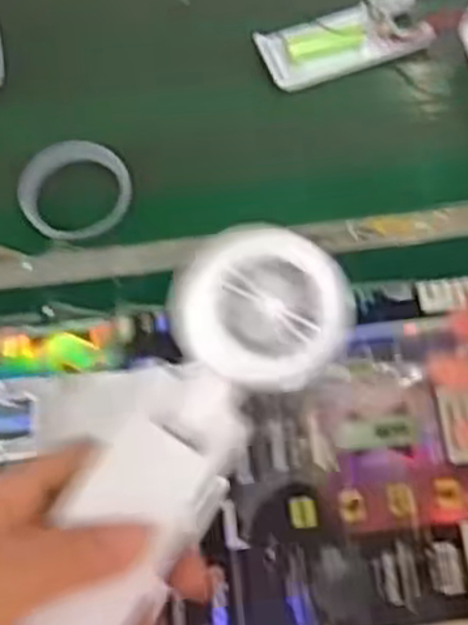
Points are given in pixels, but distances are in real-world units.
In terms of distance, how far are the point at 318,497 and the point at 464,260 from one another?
15.4 cm

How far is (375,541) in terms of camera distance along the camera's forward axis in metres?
0.437

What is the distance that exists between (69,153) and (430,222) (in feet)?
0.691

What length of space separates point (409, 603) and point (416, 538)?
0.029 m

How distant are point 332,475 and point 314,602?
59 mm

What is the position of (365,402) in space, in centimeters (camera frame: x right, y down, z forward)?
(6.8, 4.5, 46.1)

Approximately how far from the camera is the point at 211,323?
328 millimetres

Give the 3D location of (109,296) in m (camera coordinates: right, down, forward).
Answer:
(-0.065, -0.010, 0.486)

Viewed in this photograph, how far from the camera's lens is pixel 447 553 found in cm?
43.3

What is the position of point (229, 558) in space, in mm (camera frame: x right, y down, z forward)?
(-1, 115, 440)

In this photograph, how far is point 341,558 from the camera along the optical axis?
436 mm

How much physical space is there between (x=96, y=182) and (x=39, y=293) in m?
0.075

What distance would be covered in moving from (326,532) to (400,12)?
0.325 meters

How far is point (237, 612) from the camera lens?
1.418 ft

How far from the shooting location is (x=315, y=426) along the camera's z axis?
0.459 meters

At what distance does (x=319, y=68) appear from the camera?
0.545m

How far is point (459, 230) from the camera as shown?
1.629 feet

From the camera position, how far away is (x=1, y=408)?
1.501 feet
